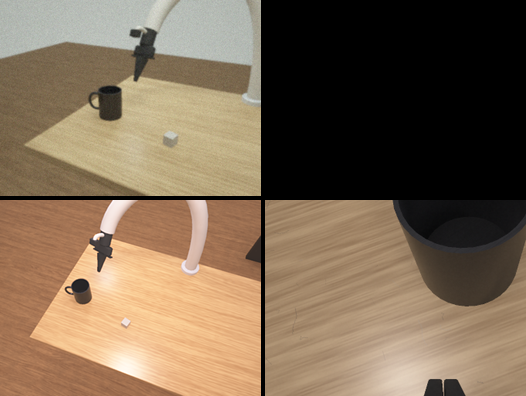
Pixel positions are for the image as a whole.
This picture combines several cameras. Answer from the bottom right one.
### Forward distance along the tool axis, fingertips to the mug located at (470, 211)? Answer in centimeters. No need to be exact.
14 centimeters from the fingertips.

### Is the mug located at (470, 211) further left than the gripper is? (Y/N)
N

